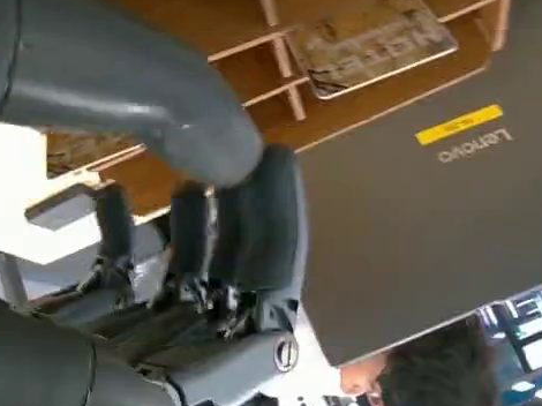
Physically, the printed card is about 2.2 inches in length.
